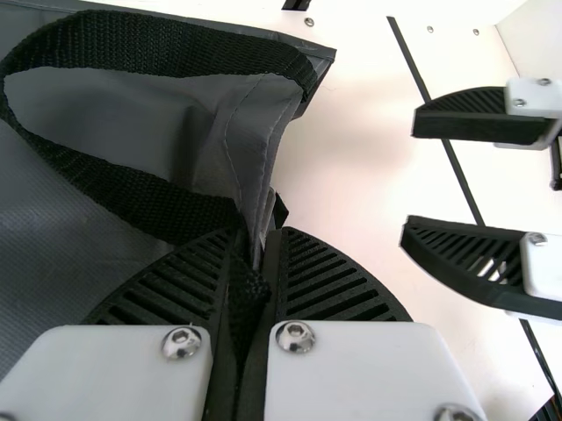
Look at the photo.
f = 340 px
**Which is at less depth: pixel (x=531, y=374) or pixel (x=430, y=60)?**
pixel (x=531, y=374)

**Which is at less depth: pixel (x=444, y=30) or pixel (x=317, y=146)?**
pixel (x=317, y=146)

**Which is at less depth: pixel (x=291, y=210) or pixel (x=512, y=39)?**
pixel (x=291, y=210)

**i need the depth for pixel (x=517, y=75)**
~65.6 centimetres

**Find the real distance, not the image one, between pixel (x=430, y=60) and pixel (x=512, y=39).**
~25.7 centimetres

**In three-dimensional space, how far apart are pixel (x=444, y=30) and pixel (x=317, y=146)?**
~38.4 centimetres

